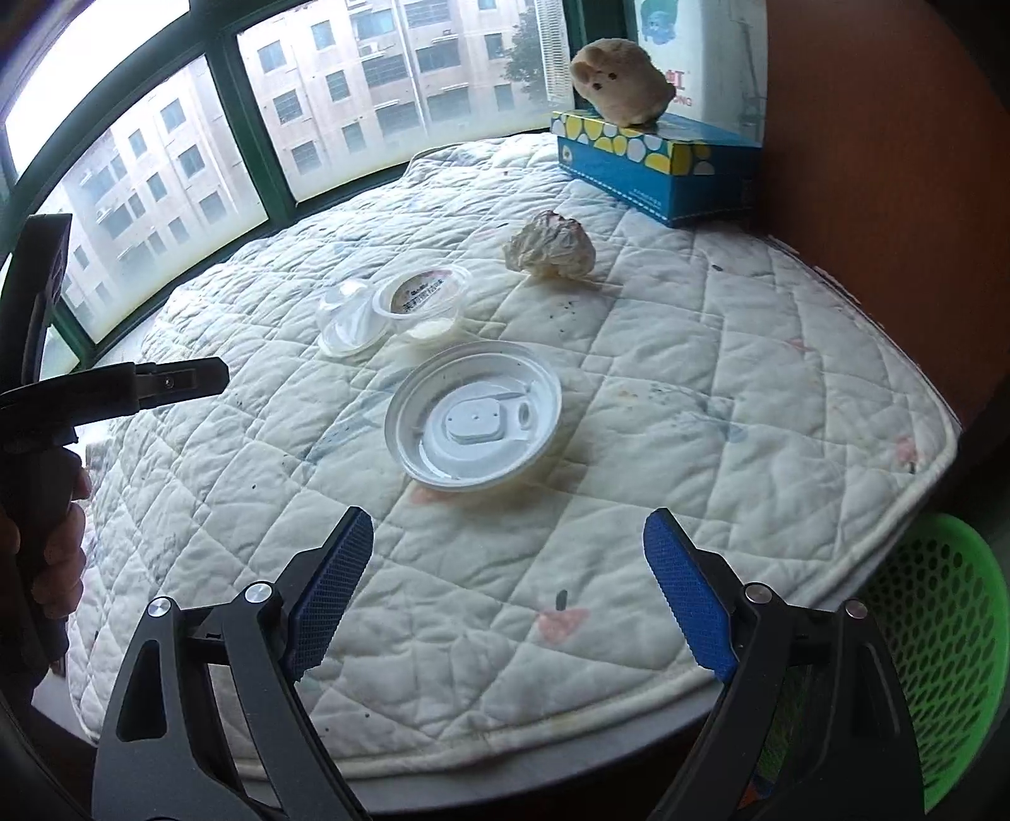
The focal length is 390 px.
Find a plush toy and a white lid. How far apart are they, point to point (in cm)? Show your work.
Plush toy: pixel (611, 86), depth ≈ 25.0 cm
White lid: pixel (475, 414), depth ≈ 22.2 cm
Gap in the image plane ≈ 31.0 cm
Depth gap = 25.0 − 22.2 = 2.8 cm
Straight-line distance = √(gap in the image plane² + depth gap²) = √(31.0² + 2.8²) = 31.1 cm
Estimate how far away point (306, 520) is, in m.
0.19
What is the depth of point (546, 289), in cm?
28.2
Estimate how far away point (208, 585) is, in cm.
17.1
